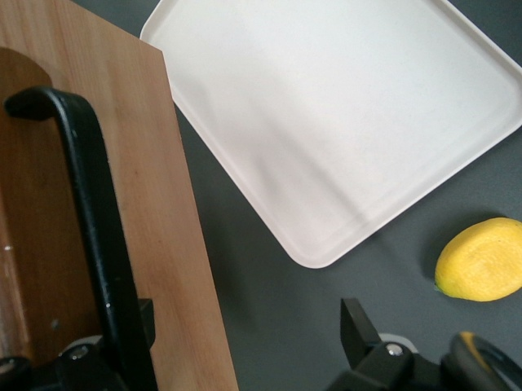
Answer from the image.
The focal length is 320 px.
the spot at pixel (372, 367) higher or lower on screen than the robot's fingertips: lower
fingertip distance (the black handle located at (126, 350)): 6.0 cm
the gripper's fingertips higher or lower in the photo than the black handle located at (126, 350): higher
